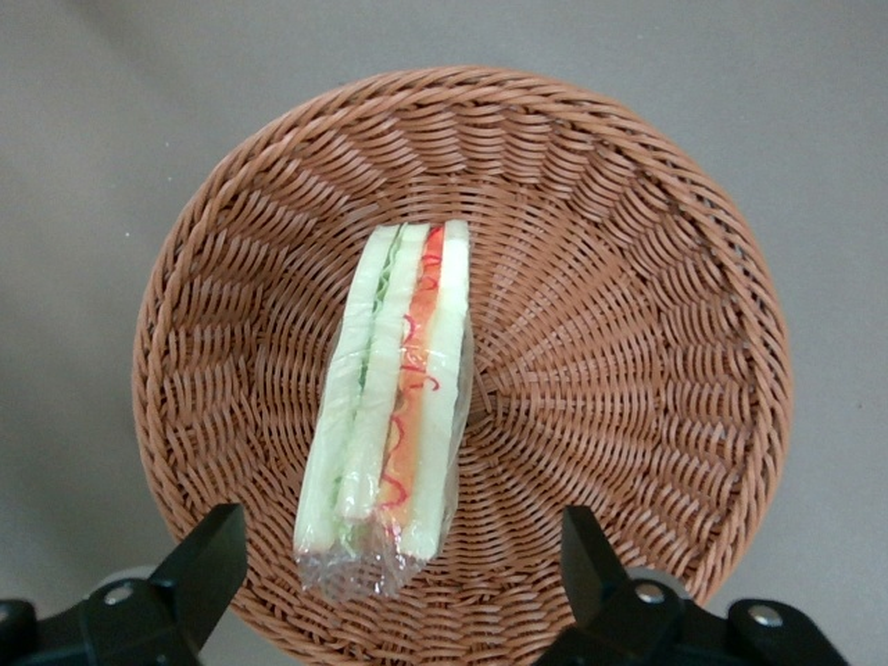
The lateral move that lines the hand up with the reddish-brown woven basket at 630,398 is 10.6 cm to the right.
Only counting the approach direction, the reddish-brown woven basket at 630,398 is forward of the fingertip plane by 11.2 cm.
